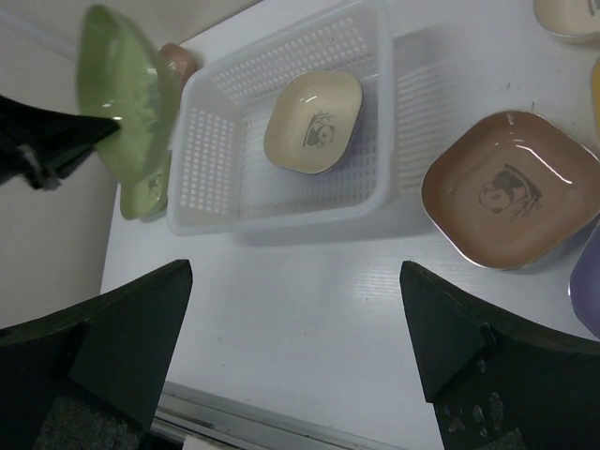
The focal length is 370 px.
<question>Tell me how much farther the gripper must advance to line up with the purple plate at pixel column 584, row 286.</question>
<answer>0.085 meters.</answer>
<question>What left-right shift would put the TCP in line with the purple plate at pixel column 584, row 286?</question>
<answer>Right: 0.250 meters.</answer>
